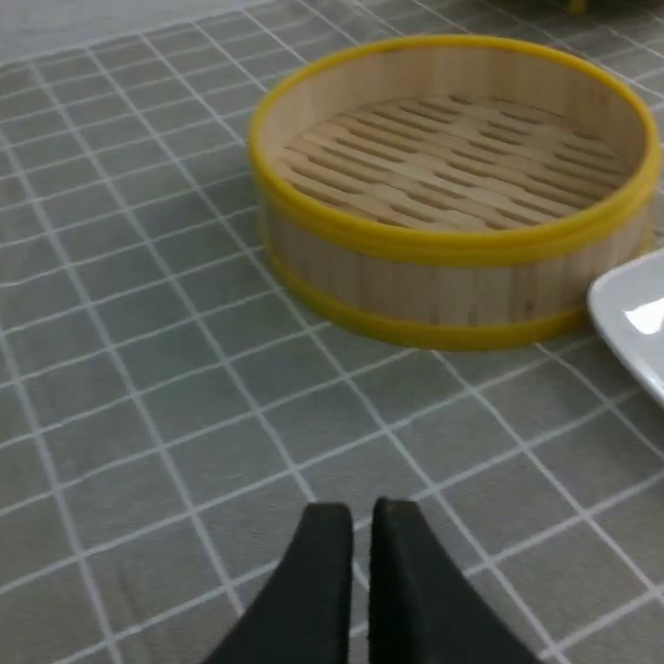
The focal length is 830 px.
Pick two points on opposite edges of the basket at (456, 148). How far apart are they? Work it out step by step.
True size ~ 19.8 cm
Opposite edges: (260, 192), (653, 192)
Apparent size = 653 - 260 = 393 px
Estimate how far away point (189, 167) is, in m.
0.56
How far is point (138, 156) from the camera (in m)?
0.57
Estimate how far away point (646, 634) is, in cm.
30.7
